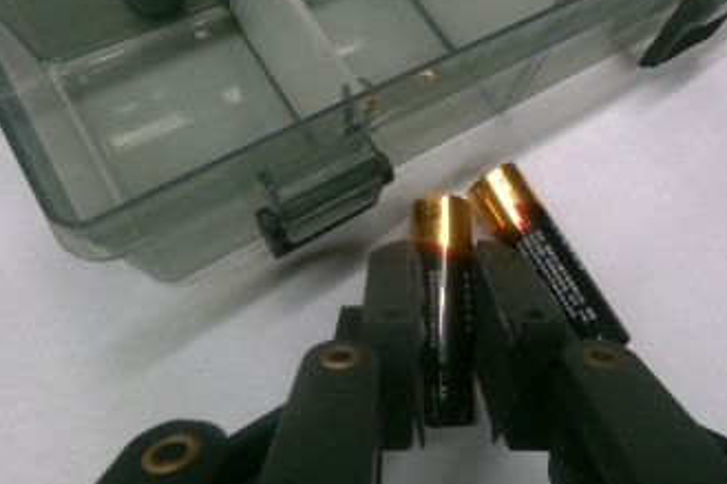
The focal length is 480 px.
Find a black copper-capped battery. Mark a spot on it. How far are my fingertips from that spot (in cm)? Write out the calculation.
Where the fingertips would meet: pixel (438, 284), depth: about 11.4 cm
Black copper-capped battery: pixel (440, 219), depth: about 9.1 cm
Forward = object depth - fingertip depth = 9.1 - 11.4 = -2.3 cm
Right of the fingertips: about -0.1 cm
Down from the fingertips: about -1.4 cm
Total distance = sqrt(forward^2 + right^2 + down^2) = sqrt((-2.3)^2 + (-0.1)^2 + (-1.4)^2) = 2.7 cm
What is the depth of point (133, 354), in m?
0.102
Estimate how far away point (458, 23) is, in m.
0.130
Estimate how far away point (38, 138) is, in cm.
7.6
